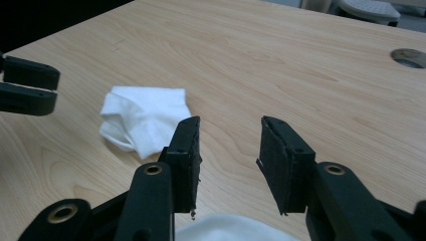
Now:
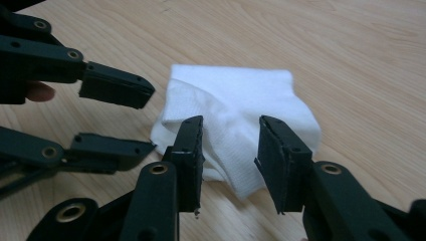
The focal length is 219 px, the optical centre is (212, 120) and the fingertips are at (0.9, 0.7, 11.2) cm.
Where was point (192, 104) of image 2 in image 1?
[118, 106]
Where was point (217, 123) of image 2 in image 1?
[132, 117]
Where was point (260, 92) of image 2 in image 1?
[165, 102]
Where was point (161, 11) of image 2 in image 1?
[113, 50]
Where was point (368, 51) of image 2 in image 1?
[240, 68]
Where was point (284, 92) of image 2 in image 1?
[179, 102]
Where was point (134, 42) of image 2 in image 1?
[93, 72]
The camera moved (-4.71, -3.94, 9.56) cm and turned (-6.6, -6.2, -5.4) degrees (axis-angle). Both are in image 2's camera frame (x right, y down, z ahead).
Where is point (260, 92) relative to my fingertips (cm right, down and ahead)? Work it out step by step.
Same point in image 1: (165, 102)
Lens distortion: small
Corrected for the turn = (165, 102) rotated by (6.6, 6.2, 5.4) degrees = (192, 74)
Disparity in x = 192 − 260 = -68 px
Pixels from centre = 192 − 212 = -20 px
Depth = (focal length × move right − pixels from centre × move ahead) / disparity = (219 × (-4.71) − (-20) × 9.56) / (-68) = (-1031.49 − (-191.2)) / (-68) = -840.29 / (-68) = 12.4 cm
Right of the camera = (x − centre x) × depth / focal length = (260 − 212) × 12.4 / 219 = 2.7 cm
Down from the camera = (y − centre y) × depth / focal length = (92 − 120) × 12.4 / 219 = -1.6 cm
Offset = (right, down, depth) − fingertips = (2.7, -1.6, 12.4) − (0.9, 0.7, 11.2) = (1.8, -2.3, 1.2) cm
Would closing now pinch that exact spot? no
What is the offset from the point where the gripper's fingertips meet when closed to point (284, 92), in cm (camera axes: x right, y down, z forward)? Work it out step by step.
Same point in image 1: (179, 102)
Lens distortion: small
Corrected for the turn = (179, 102) rotated by (6.6, 6.2, 5.4) degrees = (206, 75)
Disparity in x = 206 − 284 = -78 px
Pixels from centre = 206 − 212 = -6 px
Depth = (focal length × move right − pixels from centre × move ahead) / disparity = (219 × (-4.71) − (-6) × 9.56) / (-78) = (-1031.49 − (-57.36)) / (-78) = -974.13 / (-78) = 12.5 cm
Right of the camera = (x − centre x) × depth / focal length = (284 − 212) × 12.5 / 219 = 4.1 cm
Down from the camera = (y − centre y) × depth / focal length = (92 − 120) × 12.5 / 219 = -1.6 cm
Offset = (right, down, depth) − fingertips = (4.1, -1.6, 12.5) − (0.9, 0.7, 11.2) = (3.2, -2.3, 1.3) cm
Would closing now pinch that exact spot? no
